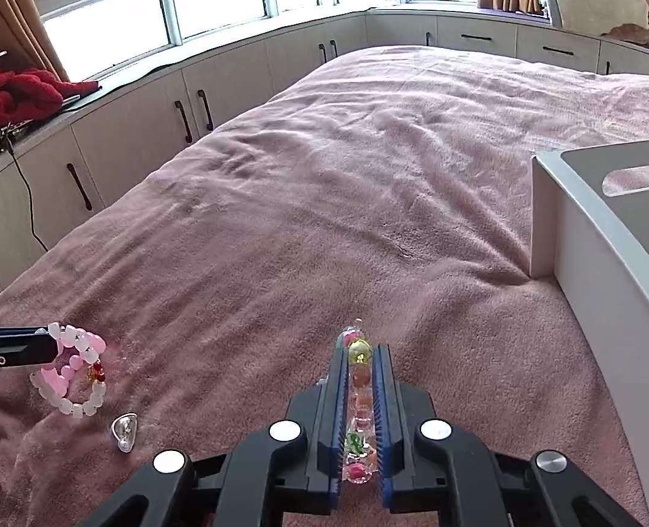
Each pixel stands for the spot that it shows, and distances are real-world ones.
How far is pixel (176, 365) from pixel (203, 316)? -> 4.2 cm
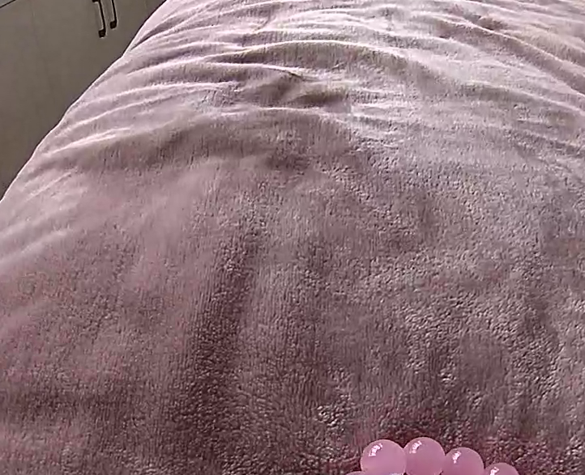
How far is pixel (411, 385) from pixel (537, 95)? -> 24.2 cm
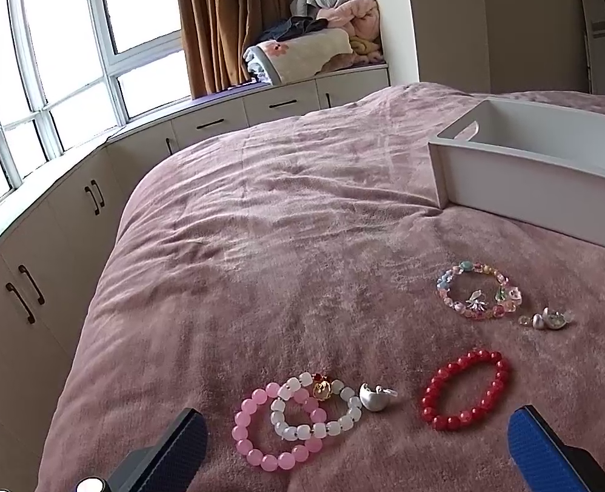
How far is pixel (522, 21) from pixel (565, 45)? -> 35.5 cm
